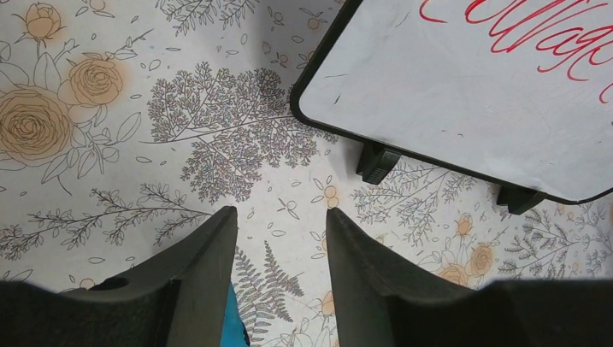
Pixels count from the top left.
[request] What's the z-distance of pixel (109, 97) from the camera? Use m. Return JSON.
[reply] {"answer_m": 0.200}
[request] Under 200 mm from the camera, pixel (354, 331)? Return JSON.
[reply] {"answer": true}
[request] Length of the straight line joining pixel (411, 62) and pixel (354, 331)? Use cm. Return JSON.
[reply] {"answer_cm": 15.4}
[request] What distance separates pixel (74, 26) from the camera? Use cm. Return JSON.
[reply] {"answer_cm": 19.2}
